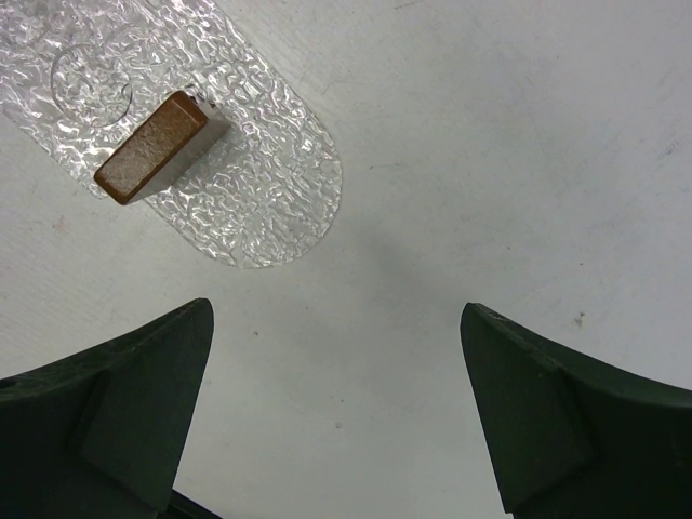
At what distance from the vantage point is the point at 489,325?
12.2 centimetres

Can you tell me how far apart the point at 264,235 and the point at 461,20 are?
7.42 inches

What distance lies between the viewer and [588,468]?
0.073 m

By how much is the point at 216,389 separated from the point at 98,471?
249mm

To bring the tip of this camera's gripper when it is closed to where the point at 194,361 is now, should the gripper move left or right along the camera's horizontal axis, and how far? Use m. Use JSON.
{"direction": "left", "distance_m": 0.043}

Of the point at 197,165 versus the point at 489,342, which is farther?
the point at 197,165

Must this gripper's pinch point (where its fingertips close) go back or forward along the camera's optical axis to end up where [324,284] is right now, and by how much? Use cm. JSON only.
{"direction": "forward", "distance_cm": 15.5}

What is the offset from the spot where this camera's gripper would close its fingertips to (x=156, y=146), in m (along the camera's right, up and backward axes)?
(-0.082, 0.069, -0.042)

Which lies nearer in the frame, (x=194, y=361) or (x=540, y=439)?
(x=540, y=439)

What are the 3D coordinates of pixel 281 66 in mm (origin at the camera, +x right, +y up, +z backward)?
(-39, 119, -264)

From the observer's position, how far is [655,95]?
0.295m

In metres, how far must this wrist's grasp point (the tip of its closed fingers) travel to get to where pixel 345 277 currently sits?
0.156

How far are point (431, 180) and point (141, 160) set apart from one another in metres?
0.183

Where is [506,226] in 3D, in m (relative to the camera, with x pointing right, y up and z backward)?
(0.118, 0.023, -0.308)

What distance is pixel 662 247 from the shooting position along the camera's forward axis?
327mm

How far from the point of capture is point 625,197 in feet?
1.025

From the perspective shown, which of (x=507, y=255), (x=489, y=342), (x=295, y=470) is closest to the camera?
(x=489, y=342)

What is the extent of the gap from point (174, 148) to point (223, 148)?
0.271 feet

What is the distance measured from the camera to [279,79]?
0.871 ft

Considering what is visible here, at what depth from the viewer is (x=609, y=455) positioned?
0.068 m

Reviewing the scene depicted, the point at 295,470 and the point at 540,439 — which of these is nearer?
the point at 540,439

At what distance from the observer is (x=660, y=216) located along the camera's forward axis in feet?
1.048

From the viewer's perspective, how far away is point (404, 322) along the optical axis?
31.9cm

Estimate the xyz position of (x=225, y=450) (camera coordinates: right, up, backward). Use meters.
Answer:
(-0.093, -0.150, -0.331)

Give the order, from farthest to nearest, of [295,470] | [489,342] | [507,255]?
[295,470] > [507,255] > [489,342]

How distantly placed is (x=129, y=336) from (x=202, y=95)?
0.662ft

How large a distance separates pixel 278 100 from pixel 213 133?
5.5cm
